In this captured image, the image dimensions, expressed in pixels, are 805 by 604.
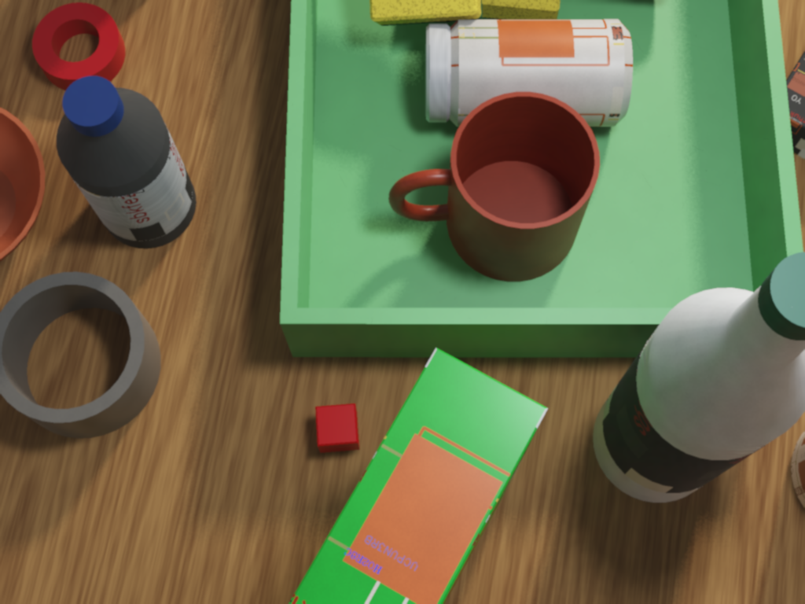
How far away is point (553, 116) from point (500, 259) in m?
0.090

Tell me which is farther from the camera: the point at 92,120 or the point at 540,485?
the point at 540,485

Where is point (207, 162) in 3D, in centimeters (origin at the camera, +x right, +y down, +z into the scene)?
(-12.9, -9.2, 79.0)

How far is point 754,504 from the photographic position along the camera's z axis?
72.0 centimetres

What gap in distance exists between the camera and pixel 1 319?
0.708 metres

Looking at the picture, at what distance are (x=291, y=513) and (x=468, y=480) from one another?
0.753ft

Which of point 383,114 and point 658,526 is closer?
point 658,526

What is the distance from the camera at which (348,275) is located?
762 mm

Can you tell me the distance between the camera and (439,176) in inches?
27.21

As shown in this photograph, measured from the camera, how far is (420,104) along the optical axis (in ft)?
2.615

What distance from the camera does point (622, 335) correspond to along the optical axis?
69.9cm

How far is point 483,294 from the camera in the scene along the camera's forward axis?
0.757 meters

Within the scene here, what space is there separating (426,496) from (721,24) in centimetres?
45.3

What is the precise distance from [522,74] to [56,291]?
0.312 metres

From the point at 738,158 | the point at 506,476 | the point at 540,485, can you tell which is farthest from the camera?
the point at 738,158

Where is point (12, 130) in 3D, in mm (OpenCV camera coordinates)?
(-251, -110, 767)

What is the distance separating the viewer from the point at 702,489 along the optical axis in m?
0.723

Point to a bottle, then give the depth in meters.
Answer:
(707, 388), 0.522 meters
